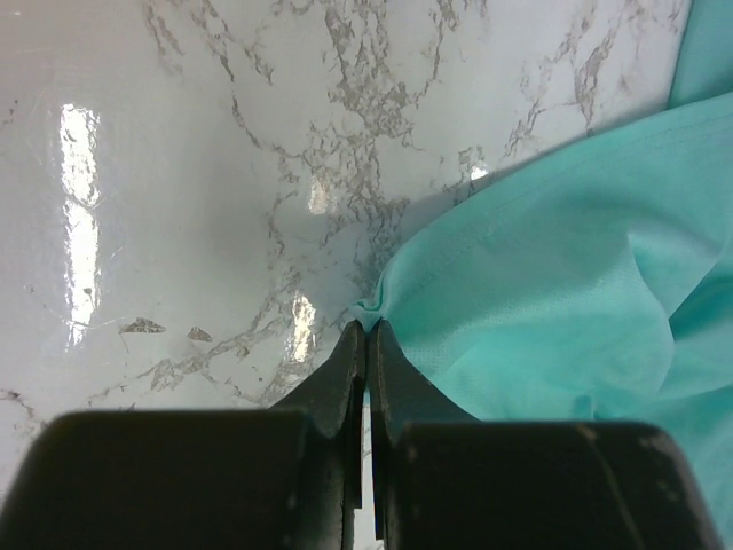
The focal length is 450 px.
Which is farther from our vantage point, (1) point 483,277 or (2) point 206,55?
(1) point 483,277

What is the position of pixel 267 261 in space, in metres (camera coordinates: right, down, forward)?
(-0.040, -0.006, 0.170)

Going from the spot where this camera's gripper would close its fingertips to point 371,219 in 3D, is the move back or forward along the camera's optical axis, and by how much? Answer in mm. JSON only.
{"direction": "forward", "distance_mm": 29}

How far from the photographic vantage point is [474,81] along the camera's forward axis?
0.172m

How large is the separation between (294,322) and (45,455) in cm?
15.2

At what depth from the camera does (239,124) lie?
148 millimetres

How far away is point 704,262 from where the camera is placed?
22.0 centimetres

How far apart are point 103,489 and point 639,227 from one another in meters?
0.223

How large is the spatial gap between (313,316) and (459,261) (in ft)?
0.214

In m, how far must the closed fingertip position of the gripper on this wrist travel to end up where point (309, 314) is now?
0.043

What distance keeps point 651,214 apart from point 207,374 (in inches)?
8.32

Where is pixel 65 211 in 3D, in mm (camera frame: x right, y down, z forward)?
(-96, -21, 139)

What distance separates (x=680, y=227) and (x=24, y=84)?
26.6 cm

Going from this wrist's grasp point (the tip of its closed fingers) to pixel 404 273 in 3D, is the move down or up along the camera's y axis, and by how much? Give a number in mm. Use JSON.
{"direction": "up", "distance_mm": 20}

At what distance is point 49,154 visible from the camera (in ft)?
0.433

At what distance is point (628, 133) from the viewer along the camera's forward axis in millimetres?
202

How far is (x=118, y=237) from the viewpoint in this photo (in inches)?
5.82

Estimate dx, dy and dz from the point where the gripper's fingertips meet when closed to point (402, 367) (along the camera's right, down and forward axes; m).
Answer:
(0.008, 0.002, -0.048)

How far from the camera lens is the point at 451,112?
17.3 centimetres

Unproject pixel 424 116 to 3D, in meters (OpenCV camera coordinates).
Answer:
(0.019, -0.061, 0.170)

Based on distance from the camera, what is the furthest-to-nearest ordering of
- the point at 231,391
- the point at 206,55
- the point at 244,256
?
1. the point at 231,391
2. the point at 244,256
3. the point at 206,55

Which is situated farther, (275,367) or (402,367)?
(275,367)

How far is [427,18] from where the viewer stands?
15.6cm

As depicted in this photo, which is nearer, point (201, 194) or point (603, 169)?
point (201, 194)

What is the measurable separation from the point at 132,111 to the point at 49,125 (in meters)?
0.023

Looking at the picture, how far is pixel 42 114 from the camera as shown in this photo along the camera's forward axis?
0.420ft

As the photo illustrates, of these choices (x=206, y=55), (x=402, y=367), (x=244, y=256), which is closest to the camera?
(x=402, y=367)
